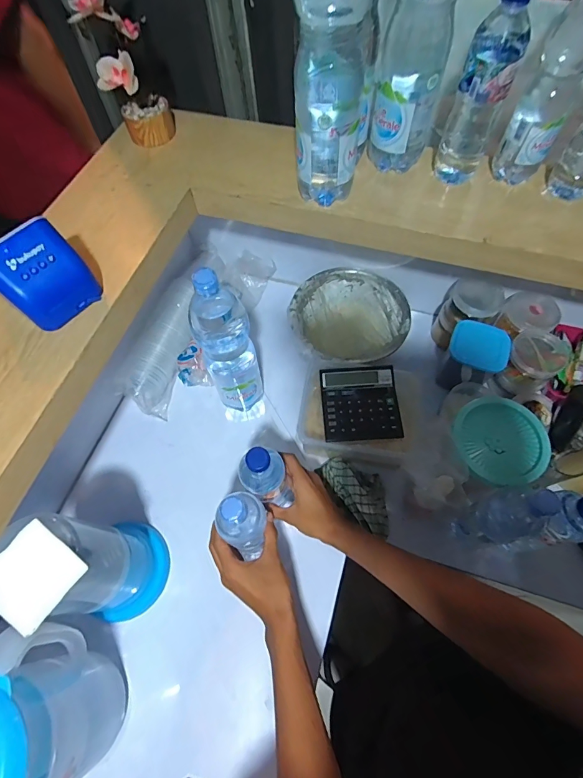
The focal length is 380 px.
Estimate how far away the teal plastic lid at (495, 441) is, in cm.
57.0
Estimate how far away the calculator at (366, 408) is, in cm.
64.8
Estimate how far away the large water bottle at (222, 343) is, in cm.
62.4
